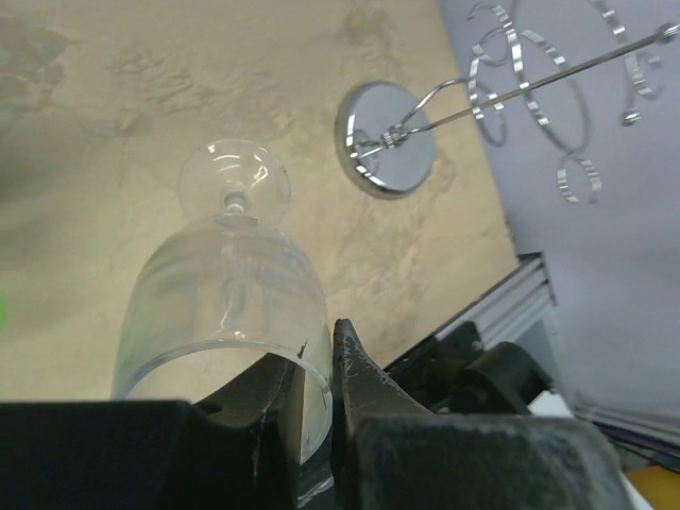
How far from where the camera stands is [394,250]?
1.761 ft

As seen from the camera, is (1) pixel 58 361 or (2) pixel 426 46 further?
(2) pixel 426 46

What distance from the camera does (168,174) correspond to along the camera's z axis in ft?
1.29

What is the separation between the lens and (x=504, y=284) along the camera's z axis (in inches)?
25.42

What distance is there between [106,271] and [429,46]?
0.51m

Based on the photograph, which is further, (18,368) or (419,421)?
(18,368)

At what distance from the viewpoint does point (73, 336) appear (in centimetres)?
34.7

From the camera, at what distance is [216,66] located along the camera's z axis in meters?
0.42

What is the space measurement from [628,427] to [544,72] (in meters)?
0.57

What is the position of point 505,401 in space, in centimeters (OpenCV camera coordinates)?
(16.1, 14.4, 41.5)

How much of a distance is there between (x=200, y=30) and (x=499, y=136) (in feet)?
1.55

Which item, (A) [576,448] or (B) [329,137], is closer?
(A) [576,448]

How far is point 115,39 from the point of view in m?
0.37

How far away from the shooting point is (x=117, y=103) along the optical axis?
1.221ft

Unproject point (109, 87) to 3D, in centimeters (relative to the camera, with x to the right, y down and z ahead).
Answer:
(-21.3, -15.5, 36.9)

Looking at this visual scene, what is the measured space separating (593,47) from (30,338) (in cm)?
69.6

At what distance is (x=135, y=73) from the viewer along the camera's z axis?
38.1 centimetres

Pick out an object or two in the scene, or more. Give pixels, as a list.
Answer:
- wine glass rack [385, 139]
